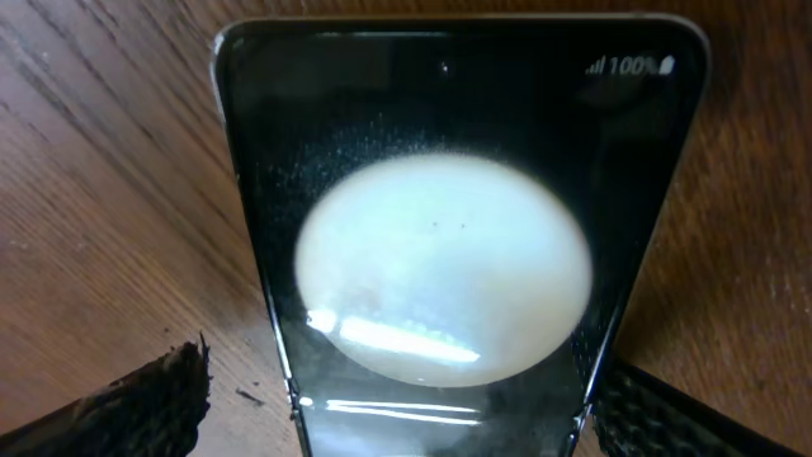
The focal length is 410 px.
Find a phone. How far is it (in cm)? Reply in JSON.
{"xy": [548, 100], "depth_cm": 6.0}
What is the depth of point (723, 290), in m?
0.081
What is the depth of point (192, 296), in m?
0.100
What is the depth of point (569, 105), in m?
0.060
